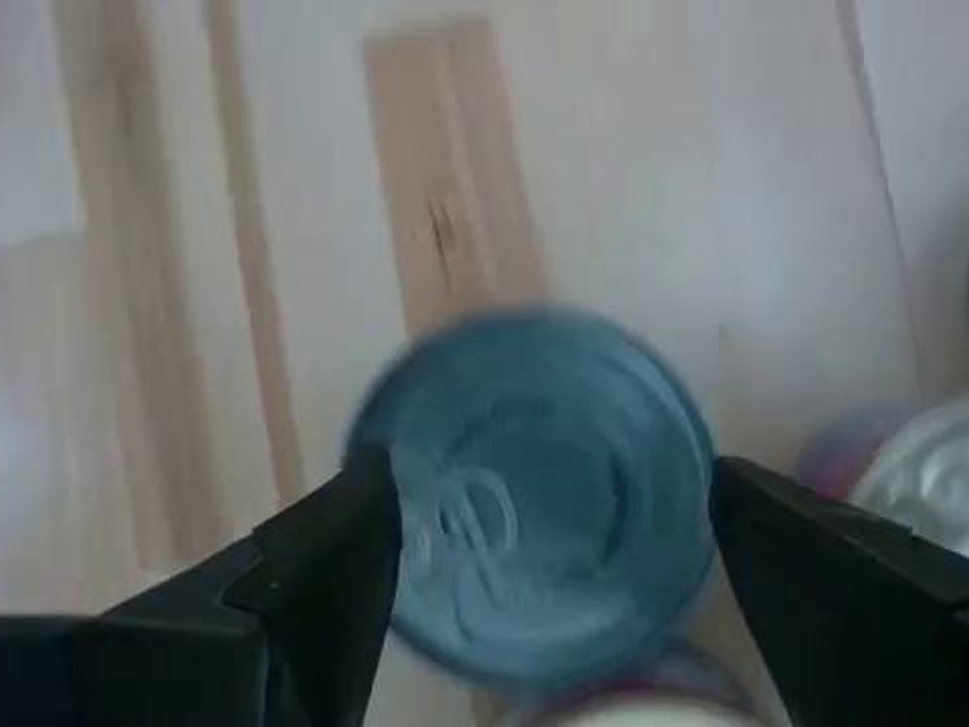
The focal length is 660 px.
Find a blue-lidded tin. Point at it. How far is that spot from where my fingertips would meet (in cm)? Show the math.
Where the fingertips would meet: pixel (568, 480), depth ≈ 10.9 cm
Blue-lidded tin: pixel (531, 481), depth ≈ 14.2 cm
Forward = object depth - fingertip depth = 14.2 - 10.9 = 3.3 cm
Right of the fingertips ≈ -0.5 cm
Down from the fingertips ≈ 0.6 cm
Straight-line distance = √(forward² + right² + down²) = √(3.3² + (-0.5)² + 0.6²) = 3.4 cm
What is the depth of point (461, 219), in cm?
17.8
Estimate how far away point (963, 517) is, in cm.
13.0
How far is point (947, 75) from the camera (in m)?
0.170
